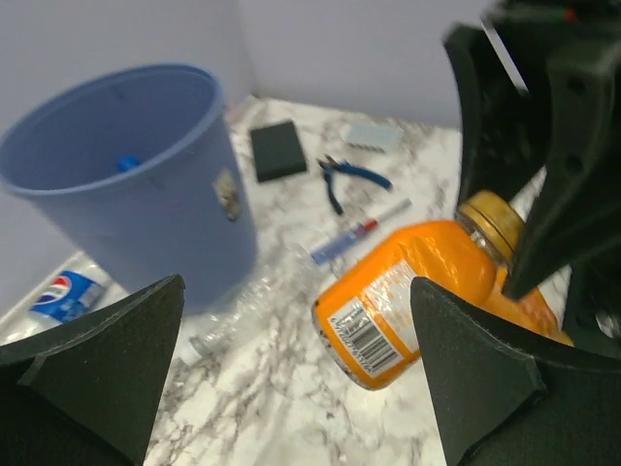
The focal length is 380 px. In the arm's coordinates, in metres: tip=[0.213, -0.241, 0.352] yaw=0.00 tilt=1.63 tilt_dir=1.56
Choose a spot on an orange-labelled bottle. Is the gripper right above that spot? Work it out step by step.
Orange-labelled bottle: pixel (361, 316)
Spot straight below the gripper: below the picture
Offset right in the picture ≈ 0.023 m
Offset up in the picture ≈ 0.014 m
Picture right, in the arm's axes = (cos(yaw), sin(yaw)) = (cos(0.00), sin(0.00)) = (1.000, 0.000)
Picture up, in the arm's axes = (-sin(yaw), cos(yaw)) = (0.000, 1.000)
Move = offset right · picture right + offset up · picture up = 0.023 · (1.000, 0.000) + 0.014 · (0.000, 1.000) = (0.023, 0.014) m
Target = tip + move = (0.213, -0.241) + (0.023, 0.014) = (0.236, -0.227) m
Distance to move = √(0.023² + 0.014²) = 0.027 m
Lined up (within 0.02 m)? 0.027 ≥ 0.02, so no
